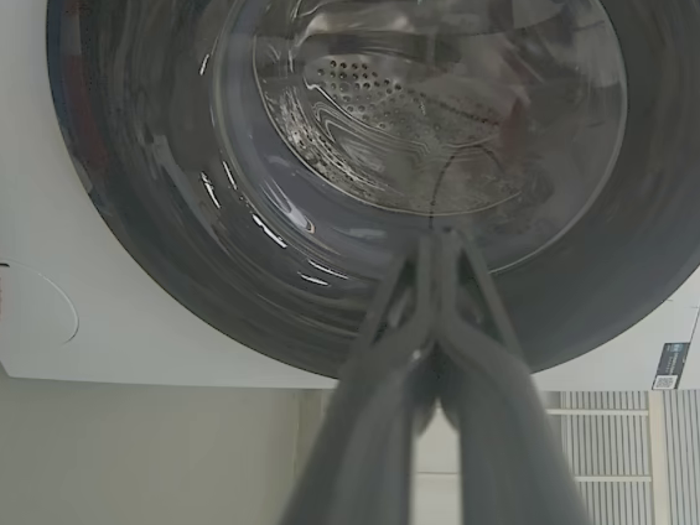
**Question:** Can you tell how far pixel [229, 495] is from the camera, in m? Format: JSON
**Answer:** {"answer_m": 1.358}

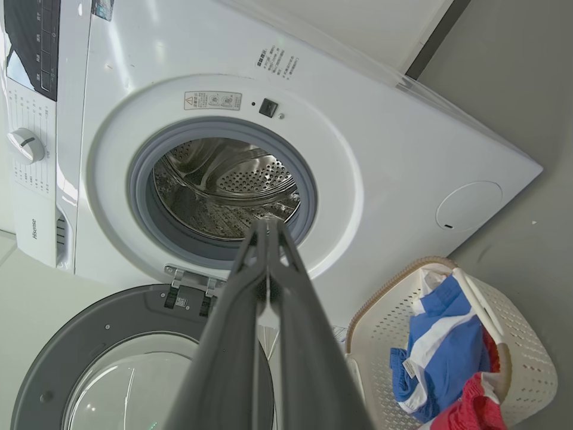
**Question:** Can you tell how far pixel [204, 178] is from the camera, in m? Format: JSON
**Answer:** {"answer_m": 0.927}

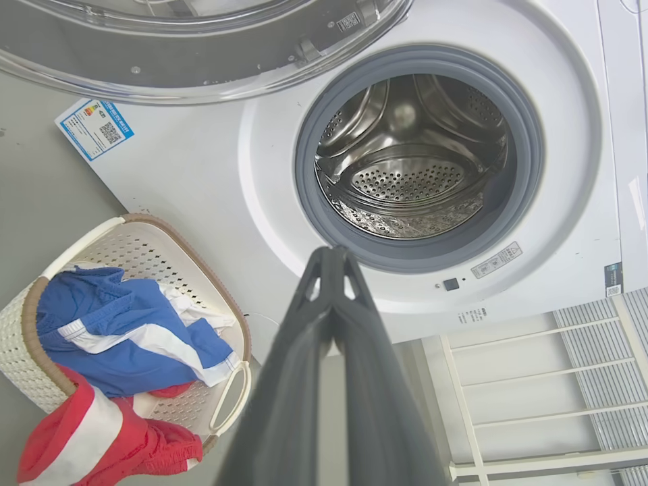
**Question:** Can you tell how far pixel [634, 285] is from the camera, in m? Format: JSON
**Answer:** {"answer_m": 0.476}

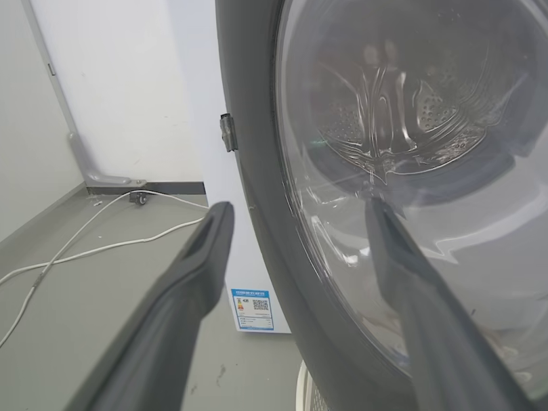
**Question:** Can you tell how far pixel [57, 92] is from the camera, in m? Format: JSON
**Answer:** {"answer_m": 1.106}

